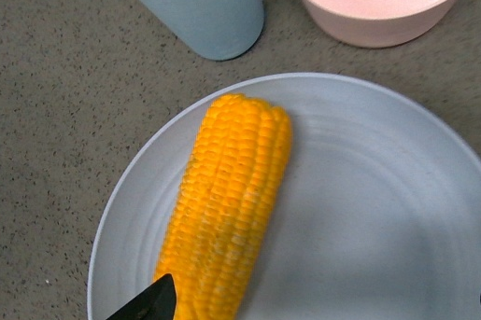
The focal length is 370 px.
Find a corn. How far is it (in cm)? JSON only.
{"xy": [226, 234], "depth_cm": 17.3}
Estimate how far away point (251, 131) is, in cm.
18.0
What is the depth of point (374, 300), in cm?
19.4
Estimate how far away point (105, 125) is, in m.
0.251
